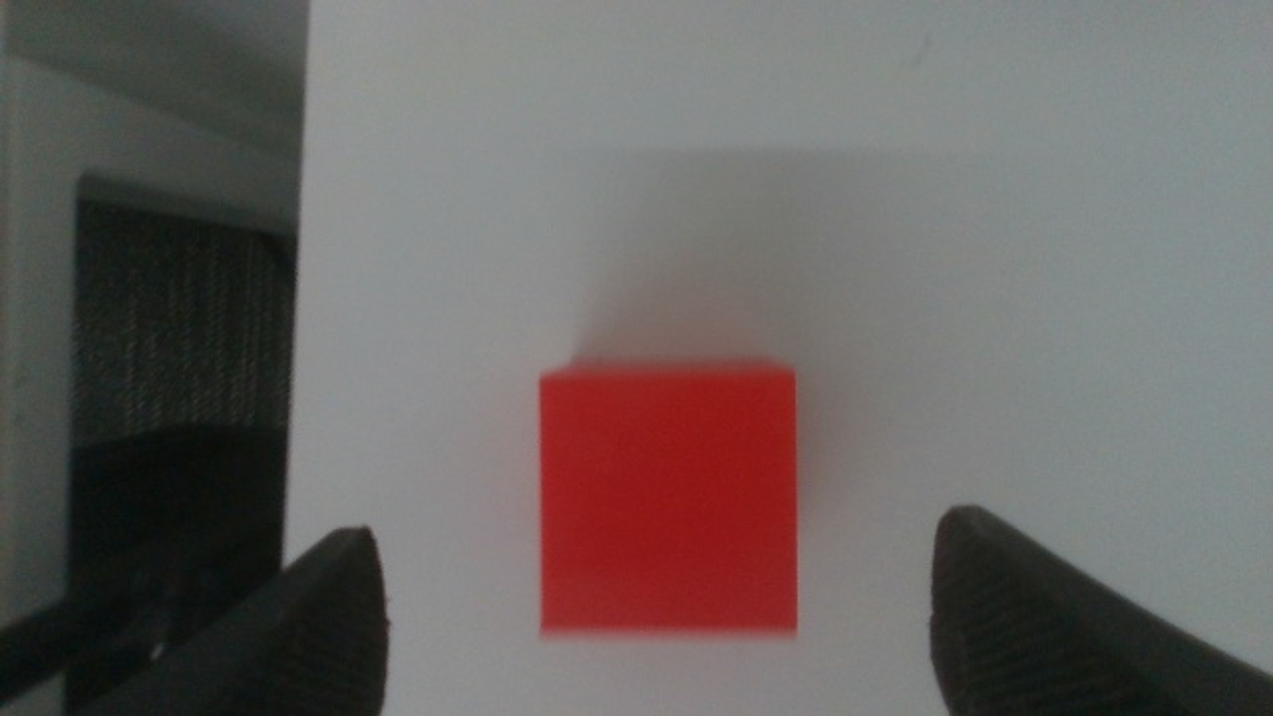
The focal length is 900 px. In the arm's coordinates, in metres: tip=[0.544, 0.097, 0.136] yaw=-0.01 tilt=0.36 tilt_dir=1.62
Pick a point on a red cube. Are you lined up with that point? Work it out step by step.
Red cube: pixel (669, 500)
Going straight down, the gripper lands at: (665, 520)
Error right in the image ≈ 0.001 m
Error up in the image ≈ 0.004 m
Image right, in the arm's axes = (cos(yaw), sin(yaw)) = (cos(-0.01), sin(-0.01)) = (1.000, -0.010)
Image up, in the arm's axes = (-sin(yaw), cos(yaw)) = (0.010, 1.000)
Move = error right · image right + error up · image up = 0.001 · (1.000, -0.010) + 0.004 · (0.010, 1.000) = (0.001, 0.004) m
Goal = tip + move = (0.544, 0.097) + (0.001, 0.004) = (0.545, 0.101) m
Distance to move = √(0.001² + 0.004²) = 0.004 m
Lined up (within 0.02 m)? 0.004 < 0.02, so yes
